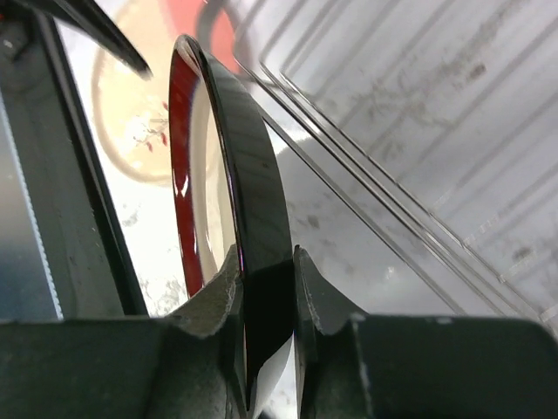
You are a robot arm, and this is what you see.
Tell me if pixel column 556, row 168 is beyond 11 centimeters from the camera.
yes
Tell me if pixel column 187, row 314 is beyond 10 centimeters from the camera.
no
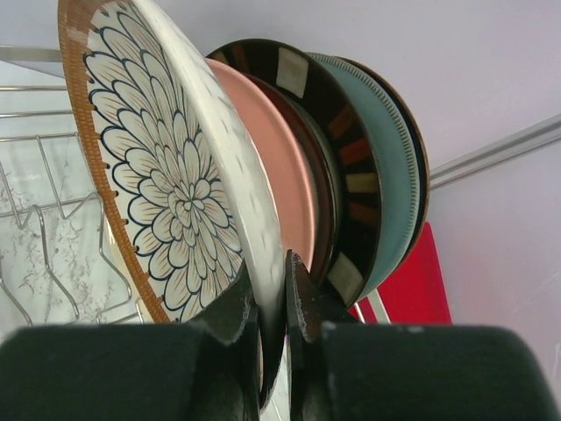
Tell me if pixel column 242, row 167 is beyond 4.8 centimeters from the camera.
yes
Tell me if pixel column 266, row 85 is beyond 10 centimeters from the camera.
yes
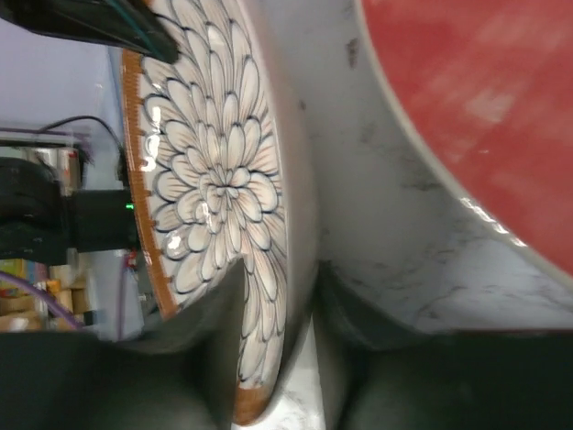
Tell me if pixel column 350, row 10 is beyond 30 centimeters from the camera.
no
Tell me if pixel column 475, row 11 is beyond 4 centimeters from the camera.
yes
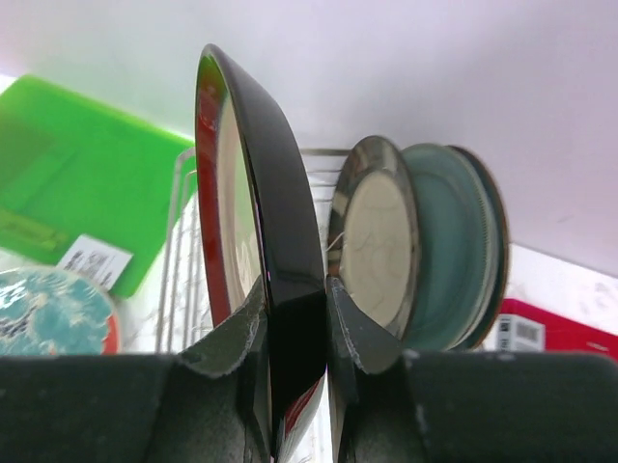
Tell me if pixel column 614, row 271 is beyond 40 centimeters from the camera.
yes
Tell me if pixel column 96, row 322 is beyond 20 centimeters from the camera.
yes
